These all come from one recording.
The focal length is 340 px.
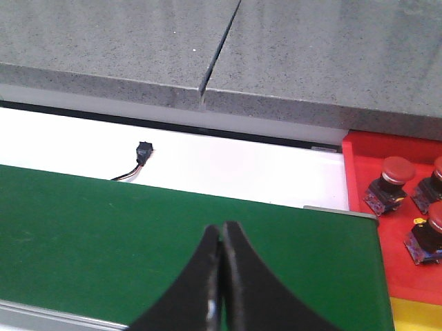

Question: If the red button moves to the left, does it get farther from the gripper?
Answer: no

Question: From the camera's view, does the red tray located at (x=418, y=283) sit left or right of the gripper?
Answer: right

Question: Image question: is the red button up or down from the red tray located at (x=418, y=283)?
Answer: up

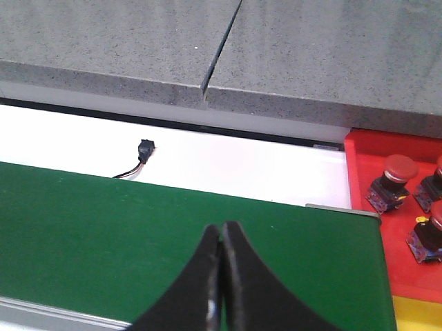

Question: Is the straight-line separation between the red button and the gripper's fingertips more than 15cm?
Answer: yes

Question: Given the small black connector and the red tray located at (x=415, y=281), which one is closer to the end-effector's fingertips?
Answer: the red tray

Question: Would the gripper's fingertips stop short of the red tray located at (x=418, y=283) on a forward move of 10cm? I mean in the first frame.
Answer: yes

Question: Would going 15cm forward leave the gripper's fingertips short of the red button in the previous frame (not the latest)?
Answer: yes

